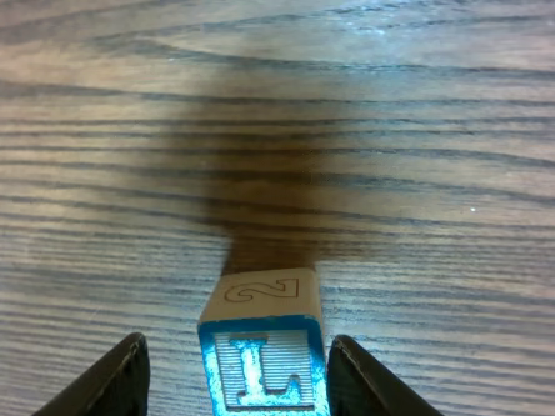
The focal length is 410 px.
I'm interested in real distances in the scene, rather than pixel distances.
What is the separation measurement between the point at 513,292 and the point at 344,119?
2.75 inches

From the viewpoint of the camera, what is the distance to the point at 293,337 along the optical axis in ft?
0.312

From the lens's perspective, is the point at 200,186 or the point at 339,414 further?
the point at 200,186

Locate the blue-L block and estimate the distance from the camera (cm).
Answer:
(260, 357), 9.6 cm

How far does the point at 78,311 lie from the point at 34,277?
0.019 metres

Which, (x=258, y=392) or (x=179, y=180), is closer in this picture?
(x=258, y=392)

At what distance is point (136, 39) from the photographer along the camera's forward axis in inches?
4.43

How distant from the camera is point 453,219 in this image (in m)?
0.119

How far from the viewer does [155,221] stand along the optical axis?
0.124 meters

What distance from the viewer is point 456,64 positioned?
0.362 feet

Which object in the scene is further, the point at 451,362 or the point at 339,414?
the point at 451,362

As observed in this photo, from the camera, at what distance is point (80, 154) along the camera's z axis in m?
0.121

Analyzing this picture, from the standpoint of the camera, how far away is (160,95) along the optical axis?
11.6 centimetres

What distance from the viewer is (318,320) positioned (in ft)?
0.314

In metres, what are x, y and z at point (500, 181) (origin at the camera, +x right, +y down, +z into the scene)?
(0.060, -0.007, 0.116)

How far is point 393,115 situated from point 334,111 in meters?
0.016

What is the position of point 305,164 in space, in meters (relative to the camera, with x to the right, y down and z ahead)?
(0.008, -0.013, 0.118)

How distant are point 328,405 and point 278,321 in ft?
0.077
